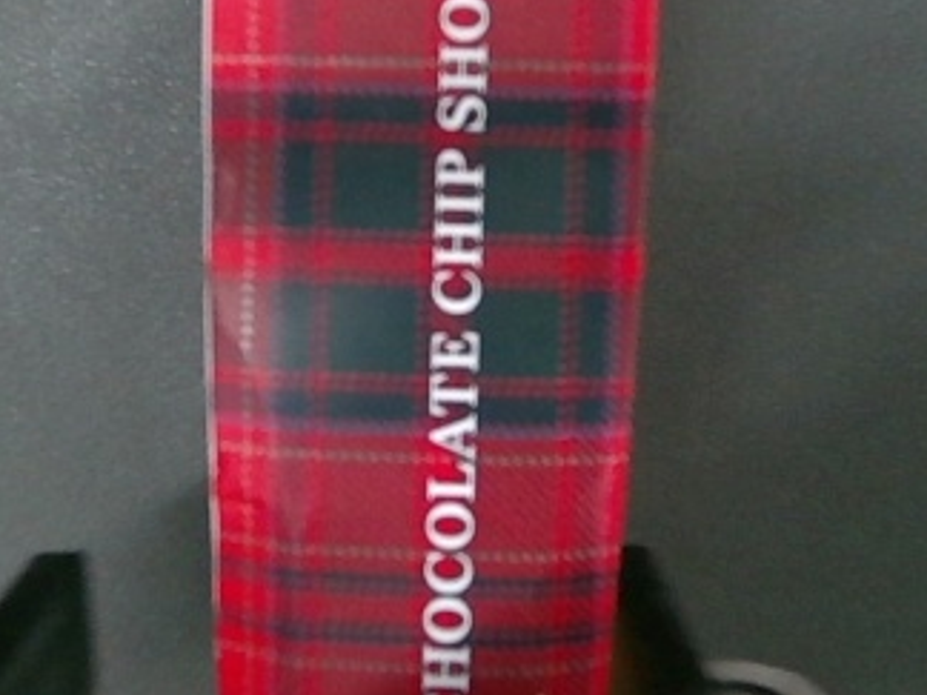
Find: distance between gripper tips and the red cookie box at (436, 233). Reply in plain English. Estimated at 75 mm.
